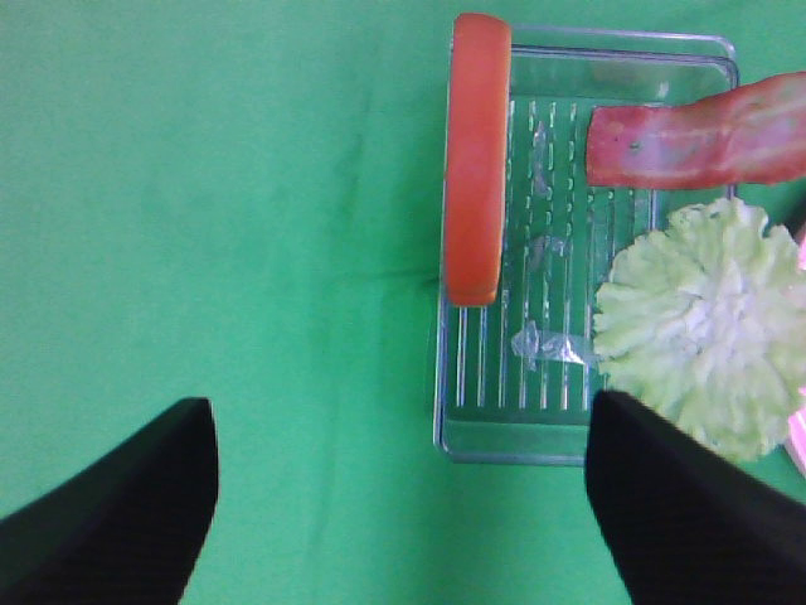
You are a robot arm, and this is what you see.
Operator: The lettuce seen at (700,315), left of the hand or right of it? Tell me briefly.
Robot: Aligning the TCP with the lettuce seen at (700,315) requires a shift to the right.
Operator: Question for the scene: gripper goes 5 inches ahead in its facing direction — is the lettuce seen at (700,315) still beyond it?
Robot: yes
